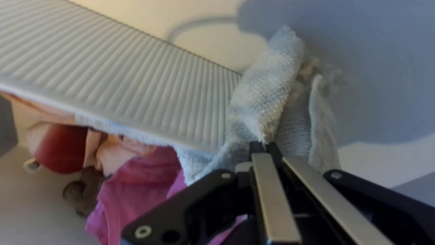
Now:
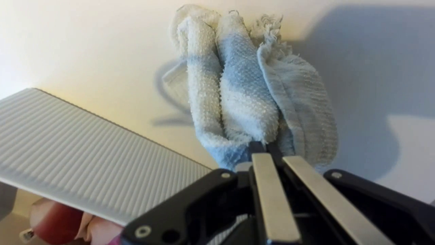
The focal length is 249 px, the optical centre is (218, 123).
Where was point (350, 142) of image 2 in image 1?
out of view
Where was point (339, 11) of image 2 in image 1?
out of view
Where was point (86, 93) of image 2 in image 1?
out of view
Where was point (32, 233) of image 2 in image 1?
[37, 163]
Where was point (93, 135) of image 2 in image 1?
[64, 16]
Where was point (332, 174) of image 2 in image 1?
on the gripper
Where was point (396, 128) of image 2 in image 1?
out of view
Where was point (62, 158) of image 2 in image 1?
[7, 33]
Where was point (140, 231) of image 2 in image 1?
on the gripper
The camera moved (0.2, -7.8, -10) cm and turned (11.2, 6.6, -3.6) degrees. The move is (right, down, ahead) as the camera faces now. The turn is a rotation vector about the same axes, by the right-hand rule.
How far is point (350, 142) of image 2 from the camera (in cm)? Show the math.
Same point in image 1: out of view, so can't triangulate
Estimated depth ≈ 37.4 cm
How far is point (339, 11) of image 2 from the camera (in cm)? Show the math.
Same point in image 1: out of view, so can't triangulate
Estimated depth ≈ 28.4 cm
